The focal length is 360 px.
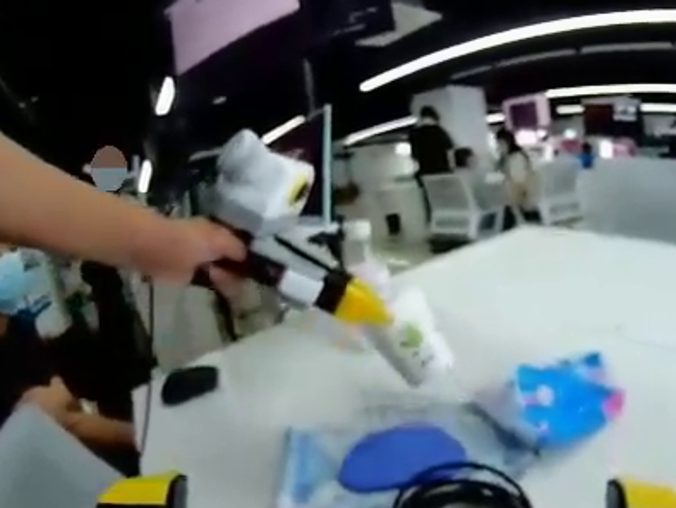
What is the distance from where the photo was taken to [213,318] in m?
1.803

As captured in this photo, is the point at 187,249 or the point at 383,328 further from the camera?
the point at 383,328

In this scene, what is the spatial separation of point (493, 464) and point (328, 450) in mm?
151

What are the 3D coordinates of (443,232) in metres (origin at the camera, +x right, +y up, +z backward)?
(0.831, 0.185, -2.819)

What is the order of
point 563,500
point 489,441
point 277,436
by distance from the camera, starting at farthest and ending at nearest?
point 277,436, point 489,441, point 563,500

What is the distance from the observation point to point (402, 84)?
5.048m

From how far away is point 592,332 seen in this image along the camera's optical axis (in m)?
0.394

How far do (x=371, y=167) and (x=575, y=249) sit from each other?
4.561 metres

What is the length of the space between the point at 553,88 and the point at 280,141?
17.114 feet

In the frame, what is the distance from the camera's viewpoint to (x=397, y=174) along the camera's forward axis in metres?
5.052

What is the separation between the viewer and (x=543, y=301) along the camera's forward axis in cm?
52.6

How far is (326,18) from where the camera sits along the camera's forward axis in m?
0.607

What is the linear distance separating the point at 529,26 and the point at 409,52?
1.578 metres

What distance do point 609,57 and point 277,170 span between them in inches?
229.39

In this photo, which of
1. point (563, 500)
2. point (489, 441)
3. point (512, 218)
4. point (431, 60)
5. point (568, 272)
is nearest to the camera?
point (563, 500)

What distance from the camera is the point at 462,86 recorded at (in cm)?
484.5

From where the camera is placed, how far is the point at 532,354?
15.14 inches

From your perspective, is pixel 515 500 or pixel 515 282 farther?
pixel 515 282

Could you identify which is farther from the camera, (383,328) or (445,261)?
(445,261)

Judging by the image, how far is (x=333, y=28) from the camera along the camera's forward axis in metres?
0.613

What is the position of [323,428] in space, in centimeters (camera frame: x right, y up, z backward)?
(-1.9, -17.7, -34.4)

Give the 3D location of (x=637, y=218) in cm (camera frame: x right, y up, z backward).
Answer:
(98.7, 17.4, -92.2)

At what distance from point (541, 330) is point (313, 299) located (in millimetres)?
334
